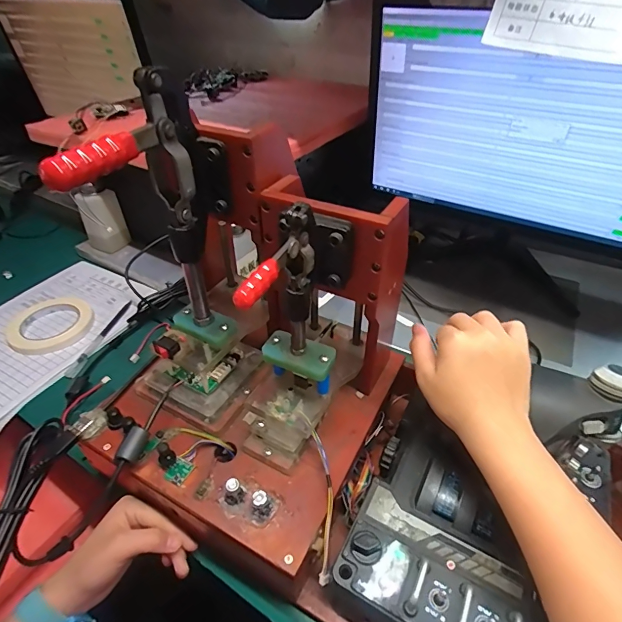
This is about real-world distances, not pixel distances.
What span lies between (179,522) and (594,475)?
14.80 inches

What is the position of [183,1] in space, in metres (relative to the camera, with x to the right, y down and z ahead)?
(-0.266, -0.644, 0.825)

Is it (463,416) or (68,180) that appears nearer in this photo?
(68,180)

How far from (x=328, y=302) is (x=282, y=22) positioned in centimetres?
58.3

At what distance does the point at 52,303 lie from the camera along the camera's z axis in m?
0.605

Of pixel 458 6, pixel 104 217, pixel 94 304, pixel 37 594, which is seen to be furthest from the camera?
pixel 104 217

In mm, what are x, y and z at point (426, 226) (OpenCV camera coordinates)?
(210, -154, 721)

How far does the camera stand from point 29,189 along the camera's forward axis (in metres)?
0.844

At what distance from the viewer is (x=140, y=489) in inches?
15.08

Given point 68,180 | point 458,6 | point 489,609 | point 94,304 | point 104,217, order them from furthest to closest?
point 104,217 → point 94,304 → point 458,6 → point 489,609 → point 68,180

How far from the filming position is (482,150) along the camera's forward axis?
0.580 meters

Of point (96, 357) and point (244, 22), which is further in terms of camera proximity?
point (244, 22)

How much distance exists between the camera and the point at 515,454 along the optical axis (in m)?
0.285

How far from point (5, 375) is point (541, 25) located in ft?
2.207

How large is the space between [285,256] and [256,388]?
0.183m

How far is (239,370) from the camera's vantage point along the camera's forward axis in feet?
1.356

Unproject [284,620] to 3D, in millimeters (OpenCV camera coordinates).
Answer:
(-22, 261, 335)

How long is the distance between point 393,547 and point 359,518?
33 mm

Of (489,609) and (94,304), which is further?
(94,304)

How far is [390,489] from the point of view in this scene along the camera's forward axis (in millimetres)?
349

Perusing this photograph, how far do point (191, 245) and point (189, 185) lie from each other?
5.4 cm

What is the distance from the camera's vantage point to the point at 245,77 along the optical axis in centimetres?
82.0

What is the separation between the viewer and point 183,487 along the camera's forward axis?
13.45 inches
